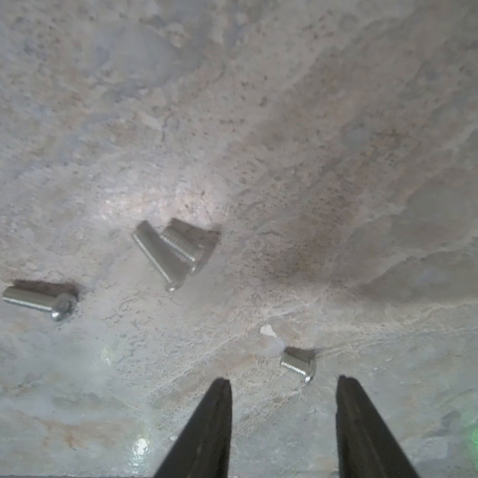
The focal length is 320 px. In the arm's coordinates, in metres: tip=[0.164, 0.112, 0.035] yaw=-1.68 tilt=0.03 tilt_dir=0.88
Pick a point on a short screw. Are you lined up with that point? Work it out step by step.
Short screw: pixel (298, 363)
Spot straight below the gripper: (288, 319)
Gap right in the image ~ 0.004 m
Gap up in the image ~ -0.018 m
Image right, in the arm's axes = (cos(yaw), sin(yaw)) = (cos(-1.68), sin(-1.68)) = (-0.109, -0.994)
Image up, in the arm's axes = (-sin(yaw), cos(yaw)) = (0.994, -0.109)
Move = gap right * image right + gap up * image up = 0.004 * (-0.109, -0.994) + (-0.018) * (0.994, -0.109) = (-0.018, -0.002) m
New position = tip + move = (0.164, 0.112) + (-0.018, -0.002) = (0.146, 0.110) m
Length of the move = sqrt((-0.018)**2 + (-0.002)**2) = 0.018 m
Lined up (within 0.02 m)? 0.018 < 0.02, so yes
